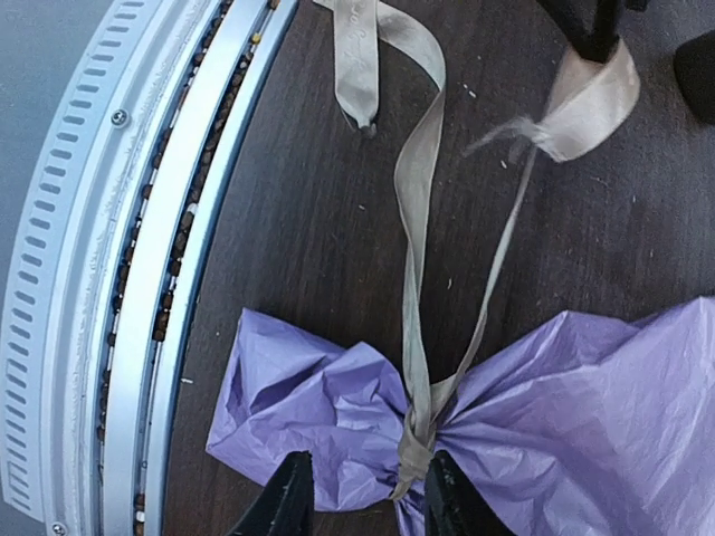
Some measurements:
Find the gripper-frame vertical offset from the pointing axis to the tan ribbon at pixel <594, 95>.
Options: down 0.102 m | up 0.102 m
up 0.102 m
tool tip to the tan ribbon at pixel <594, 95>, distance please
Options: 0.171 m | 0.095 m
0.171 m
